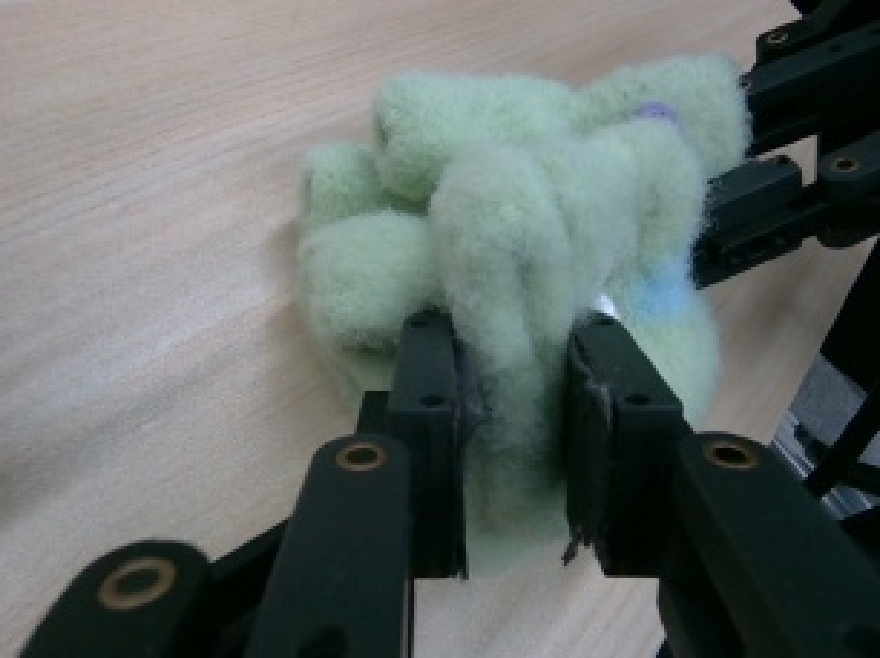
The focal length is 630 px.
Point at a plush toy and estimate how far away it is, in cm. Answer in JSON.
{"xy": [513, 211], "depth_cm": 8.5}
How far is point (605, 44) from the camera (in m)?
0.231
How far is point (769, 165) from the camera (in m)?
0.137
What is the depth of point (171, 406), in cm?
10.9
